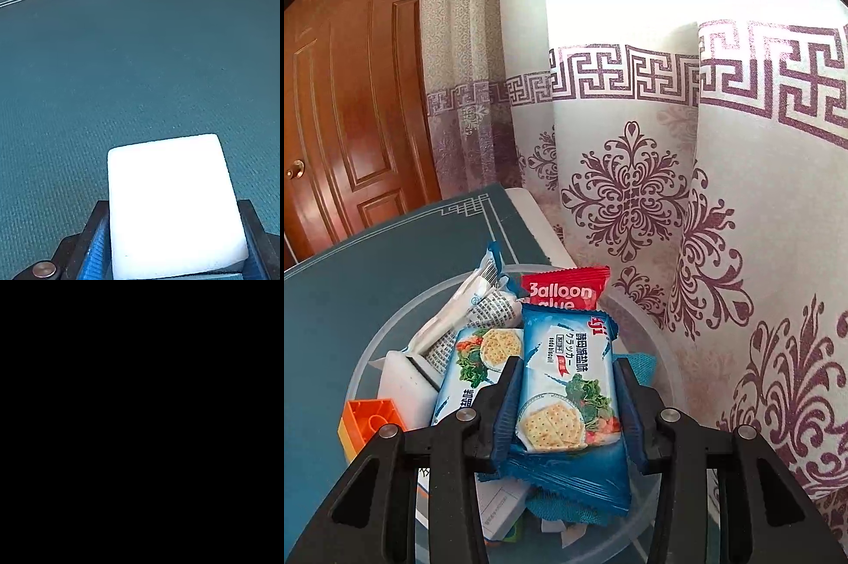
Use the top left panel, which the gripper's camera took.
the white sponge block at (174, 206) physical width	45 mm
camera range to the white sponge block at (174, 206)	107 mm
